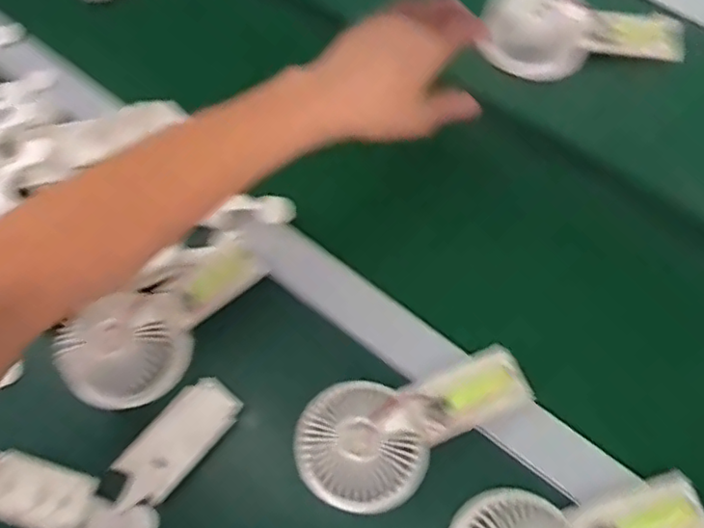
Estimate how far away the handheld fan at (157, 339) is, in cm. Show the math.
Edges: (69, 388), (259, 261)
Physical span ≈ 17.7 cm
Span in pixels = sqrt((259 - 69)^2 + (388 - 261)^2) = 229 px
Focal length ≈ 610 px
Distance from the camera = focal length * physical span / span in pixels = 610 * 17.7 / 229 = 47.1 cm
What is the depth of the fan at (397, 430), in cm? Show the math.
Edges: (313, 494), (500, 345)
Physical span ≈ 16.8 cm
Span in pixels = sqrt((500 - 313)^2 + (494 - 345)^2) = 239 px
Distance from the camera = focal length * physical span / span in pixels = 610 * 16.8 / 239 = 42.9 cm
